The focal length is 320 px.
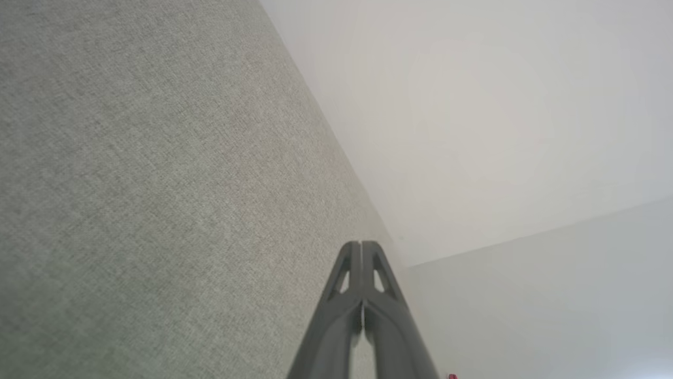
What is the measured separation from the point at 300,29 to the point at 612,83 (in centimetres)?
54.3

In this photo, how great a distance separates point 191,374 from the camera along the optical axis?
157 millimetres

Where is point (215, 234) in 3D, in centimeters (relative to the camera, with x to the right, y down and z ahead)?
(-7.0, 2.6, 19.1)

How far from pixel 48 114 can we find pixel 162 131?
51 millimetres

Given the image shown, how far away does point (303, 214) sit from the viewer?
10.77 inches

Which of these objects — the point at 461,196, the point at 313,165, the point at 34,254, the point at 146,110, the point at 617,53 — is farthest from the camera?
the point at 461,196

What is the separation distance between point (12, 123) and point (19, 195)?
29 millimetres

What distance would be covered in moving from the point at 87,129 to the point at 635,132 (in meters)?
0.747

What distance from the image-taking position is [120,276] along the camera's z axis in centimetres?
14.4

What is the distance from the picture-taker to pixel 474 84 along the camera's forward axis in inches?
21.82

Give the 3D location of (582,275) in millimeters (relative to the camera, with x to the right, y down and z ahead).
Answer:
(589, 206, 704)

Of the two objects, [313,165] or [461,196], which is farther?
[461,196]

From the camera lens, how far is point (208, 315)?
172mm

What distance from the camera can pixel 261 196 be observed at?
0.777 feet

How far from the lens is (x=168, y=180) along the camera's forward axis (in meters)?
0.178

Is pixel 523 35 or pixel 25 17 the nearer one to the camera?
pixel 25 17

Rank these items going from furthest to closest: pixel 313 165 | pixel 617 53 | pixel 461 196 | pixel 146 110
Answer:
pixel 461 196, pixel 617 53, pixel 313 165, pixel 146 110

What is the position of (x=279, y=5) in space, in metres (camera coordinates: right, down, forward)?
(-0.098, -0.318, 0.558)

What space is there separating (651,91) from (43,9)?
73.9 centimetres

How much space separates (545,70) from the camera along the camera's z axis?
1.659 feet

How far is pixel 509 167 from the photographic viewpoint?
618mm

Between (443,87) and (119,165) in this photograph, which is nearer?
(119,165)

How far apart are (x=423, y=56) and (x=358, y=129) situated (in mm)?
186
